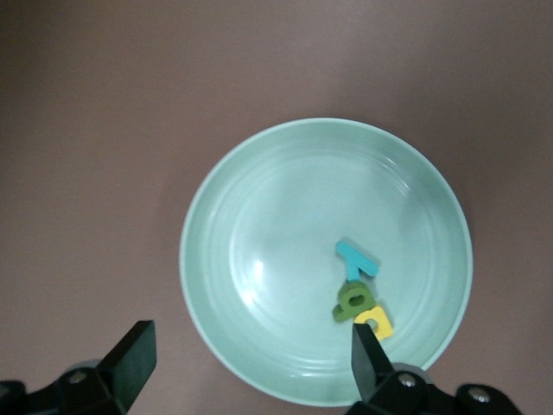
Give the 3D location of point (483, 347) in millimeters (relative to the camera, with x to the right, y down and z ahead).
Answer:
(149, 101, 241)

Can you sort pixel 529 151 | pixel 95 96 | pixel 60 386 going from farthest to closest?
pixel 95 96 → pixel 529 151 → pixel 60 386

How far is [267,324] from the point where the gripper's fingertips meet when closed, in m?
0.093

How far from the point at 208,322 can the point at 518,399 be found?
0.230 meters

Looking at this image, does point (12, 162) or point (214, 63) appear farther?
point (12, 162)

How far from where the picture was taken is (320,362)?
0.249 metres

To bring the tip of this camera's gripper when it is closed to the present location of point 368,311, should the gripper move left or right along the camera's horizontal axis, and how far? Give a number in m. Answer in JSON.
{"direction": "right", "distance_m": 0.076}

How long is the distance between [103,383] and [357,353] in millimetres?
94

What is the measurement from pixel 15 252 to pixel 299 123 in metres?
0.266

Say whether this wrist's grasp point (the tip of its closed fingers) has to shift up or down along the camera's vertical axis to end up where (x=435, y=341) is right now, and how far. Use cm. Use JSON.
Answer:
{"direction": "down", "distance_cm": 3.1}

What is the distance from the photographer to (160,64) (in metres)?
0.262

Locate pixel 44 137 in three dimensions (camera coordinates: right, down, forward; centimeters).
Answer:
(-19.6, -6.0, 27.7)

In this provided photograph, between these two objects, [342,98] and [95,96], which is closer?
[342,98]

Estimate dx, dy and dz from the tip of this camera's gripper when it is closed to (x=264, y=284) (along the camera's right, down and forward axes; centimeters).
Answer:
(0.0, -0.2, 8.9)

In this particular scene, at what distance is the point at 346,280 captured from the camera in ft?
0.808

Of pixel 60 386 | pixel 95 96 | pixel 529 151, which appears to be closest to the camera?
pixel 60 386

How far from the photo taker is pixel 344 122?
0.727ft

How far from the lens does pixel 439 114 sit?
0.237 meters

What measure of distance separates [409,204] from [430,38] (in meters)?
0.119

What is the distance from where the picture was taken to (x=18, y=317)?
11.33 inches

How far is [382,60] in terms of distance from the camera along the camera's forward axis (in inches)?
9.48

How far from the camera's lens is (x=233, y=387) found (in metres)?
0.266

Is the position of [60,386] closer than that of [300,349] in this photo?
Yes

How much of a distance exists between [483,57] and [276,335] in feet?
0.818

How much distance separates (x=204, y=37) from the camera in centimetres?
25.7

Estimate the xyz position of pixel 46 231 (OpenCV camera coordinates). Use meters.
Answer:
(-0.197, 0.019, 0.281)

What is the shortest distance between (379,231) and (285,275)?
0.251 feet
